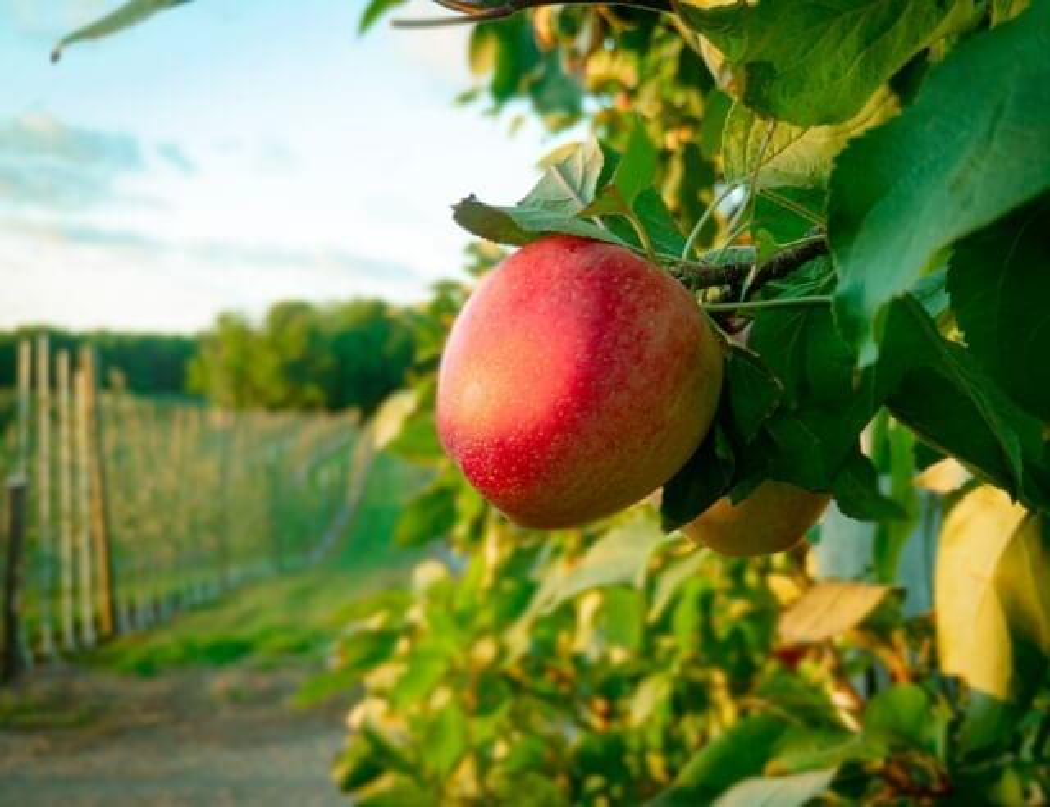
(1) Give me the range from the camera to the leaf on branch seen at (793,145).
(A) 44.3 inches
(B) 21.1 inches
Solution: B
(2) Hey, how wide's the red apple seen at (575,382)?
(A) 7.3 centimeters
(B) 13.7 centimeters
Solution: A
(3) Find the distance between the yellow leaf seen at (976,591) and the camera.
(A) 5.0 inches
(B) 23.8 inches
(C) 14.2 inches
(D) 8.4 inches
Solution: B
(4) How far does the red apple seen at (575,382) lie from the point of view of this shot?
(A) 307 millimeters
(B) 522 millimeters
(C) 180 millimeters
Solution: B
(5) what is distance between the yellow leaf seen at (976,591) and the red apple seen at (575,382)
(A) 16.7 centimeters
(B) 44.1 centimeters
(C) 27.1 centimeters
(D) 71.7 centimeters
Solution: A
